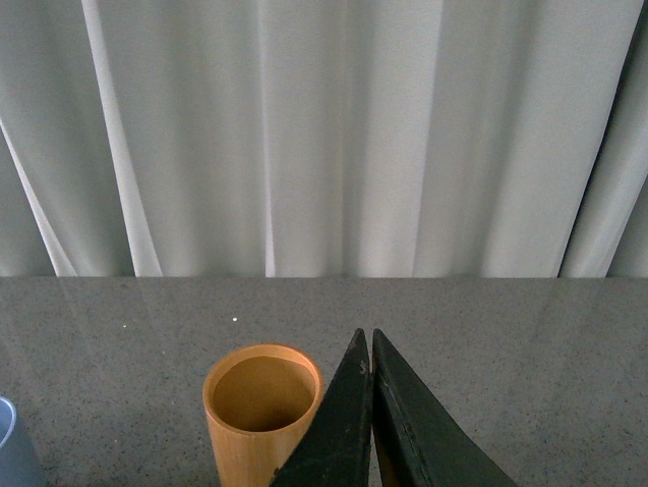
Depth estimate for the spot at (164, 396), please. Measure in millimetres. Approx. 429 millimetres.
Would you say the spot at (607, 359) or the spot at (117, 256) is farther from the camera? The spot at (117, 256).
Need depth of the spot at (199, 417) from the camera. Measure in millimetres. Approx. 405 millimetres.
Is the camera more than 230 millimetres away from the spot at (65, 122)? Yep.
From where the camera sits, does the spot at (111, 166) lie nearer than the spot at (136, 46)? Nope.
Any idea how far the spot at (136, 46) is from the spot at (607, 359), in millimetres? Approx. 659 millimetres.
